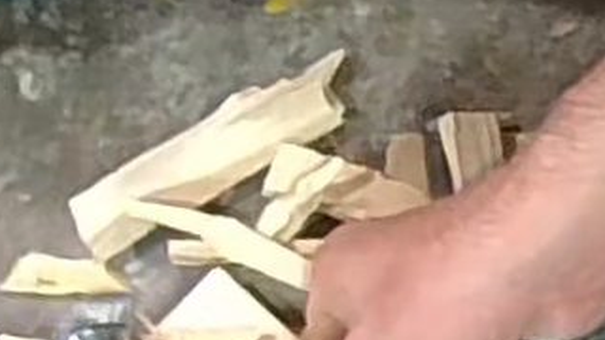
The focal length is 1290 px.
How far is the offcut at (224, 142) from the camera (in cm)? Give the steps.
Edge pixels: (73, 218), (343, 61)
Actual span ≈ 14.1 cm
Span in pixels = sqrt((343 - 73)^2 + (218 - 61)^2) = 312 px
Depth = focal length * actual span / span in pixels = 1290 * 14.1 / 312 = 58.3 cm
